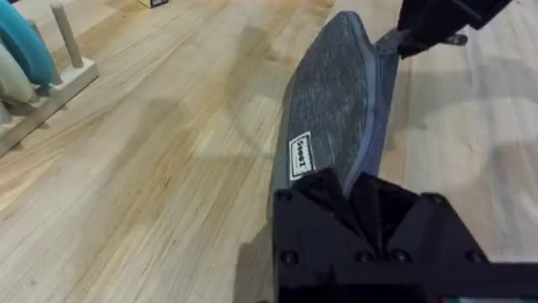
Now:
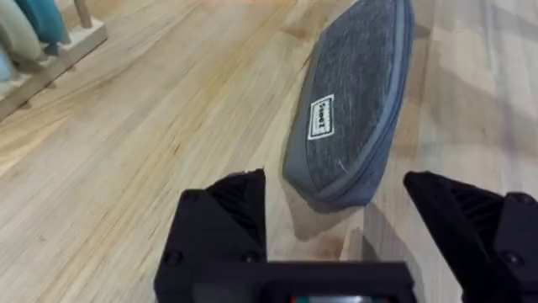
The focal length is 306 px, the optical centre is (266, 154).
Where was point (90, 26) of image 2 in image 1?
[81, 66]
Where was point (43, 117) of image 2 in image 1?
[35, 157]
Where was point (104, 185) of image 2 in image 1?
[96, 222]
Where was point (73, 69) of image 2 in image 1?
[65, 108]
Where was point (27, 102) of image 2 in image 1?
[19, 143]
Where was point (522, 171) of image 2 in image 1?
[511, 183]
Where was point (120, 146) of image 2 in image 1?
[112, 182]
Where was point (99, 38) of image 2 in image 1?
[90, 76]
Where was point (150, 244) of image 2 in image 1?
[143, 280]
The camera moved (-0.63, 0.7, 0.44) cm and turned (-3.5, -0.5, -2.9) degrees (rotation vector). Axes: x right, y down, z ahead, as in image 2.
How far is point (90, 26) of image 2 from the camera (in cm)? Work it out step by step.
Match in image 1: (81, 66)
Lens distortion: small
With the camera's turn undone = (81, 66) rotated by (3.5, 0.5, 2.9) degrees = (86, 36)
Parallax in y = 36 − 26 = 10 px
Pixels from centre = 36 − 154 = -118 px
Depth = (focal length × move down − pixels from centre × move ahead) ÷ parallax = (306 × 0.7 − (-118) × 0.44) ÷ 10 = (214.2 − (-51.92)) ÷ 10 = 266.12 ÷ 10 = 26.6 cm
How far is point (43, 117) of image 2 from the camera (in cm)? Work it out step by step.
Match in image 1: (35, 157)
Lens distortion: small
With the camera's turn undone = (35, 157) rotated by (3.5, 0.5, 2.9) degrees = (39, 127)
Parallax in y = 127 − 117 = 10 px
Pixels from centre = 127 − 154 = -27 px
Depth = (focal length × move down − pixels from centre × move ahead) ÷ parallax = (306 × 0.7 − (-27) × 0.44) ÷ 10 = (214.2 − (-11.88)) ÷ 10 = 226.08 ÷ 10 = 22.6 cm
